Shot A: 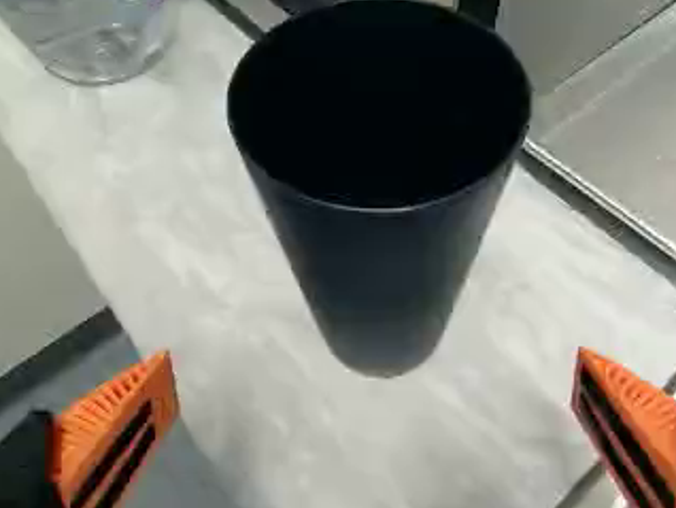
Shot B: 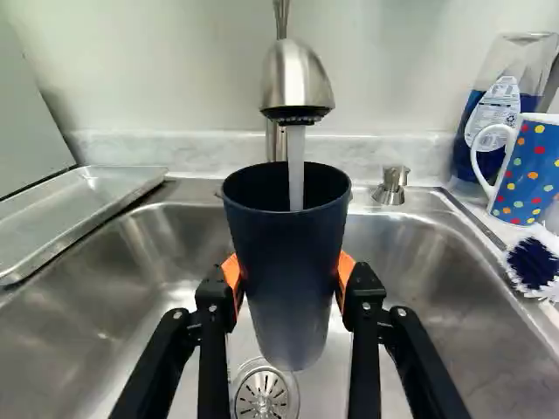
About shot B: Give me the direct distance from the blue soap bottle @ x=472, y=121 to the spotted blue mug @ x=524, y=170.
0.116 metres
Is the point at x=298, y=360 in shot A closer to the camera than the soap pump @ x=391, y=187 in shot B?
yes
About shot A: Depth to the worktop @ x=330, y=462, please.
0.256 metres
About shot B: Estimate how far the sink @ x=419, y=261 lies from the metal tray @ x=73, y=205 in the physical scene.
0.612 metres
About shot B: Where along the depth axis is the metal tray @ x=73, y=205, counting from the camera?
0.378 metres
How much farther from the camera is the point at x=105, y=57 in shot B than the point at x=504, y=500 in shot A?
0.162 metres
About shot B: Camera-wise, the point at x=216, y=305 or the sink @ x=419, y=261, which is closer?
the point at x=216, y=305
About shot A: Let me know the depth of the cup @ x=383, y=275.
0.159 metres
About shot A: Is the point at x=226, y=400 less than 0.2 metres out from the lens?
no
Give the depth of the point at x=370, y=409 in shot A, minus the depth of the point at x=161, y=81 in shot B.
-0.147 metres
